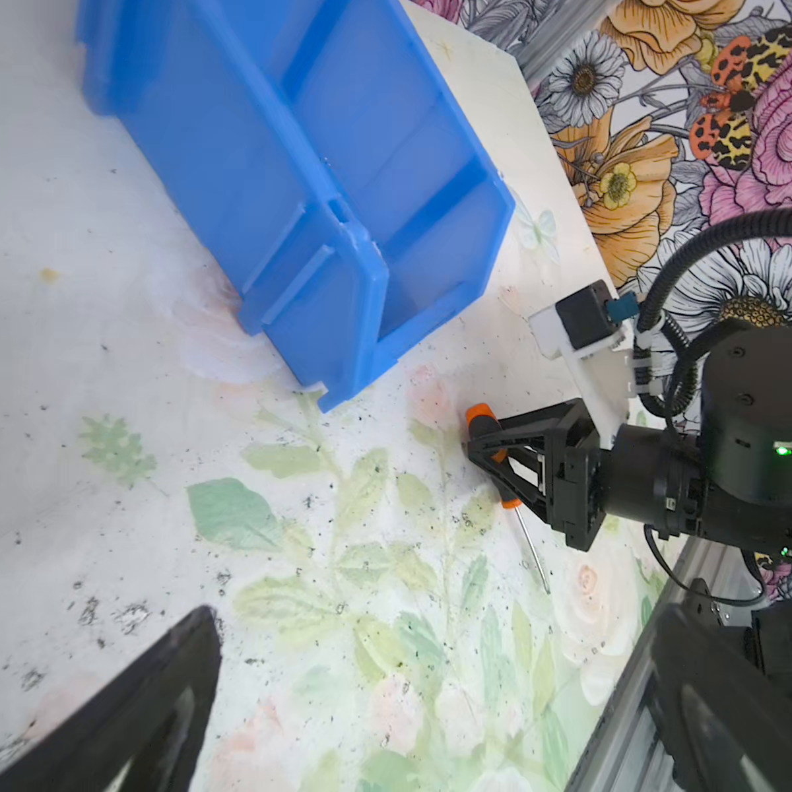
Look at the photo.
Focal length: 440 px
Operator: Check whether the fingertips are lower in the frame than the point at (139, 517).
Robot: yes
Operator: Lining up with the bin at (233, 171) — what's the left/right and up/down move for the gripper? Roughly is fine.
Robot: 99 mm to the left, then 76 mm up
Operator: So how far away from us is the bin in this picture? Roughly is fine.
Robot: about 219 mm
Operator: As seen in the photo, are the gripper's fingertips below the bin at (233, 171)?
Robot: yes
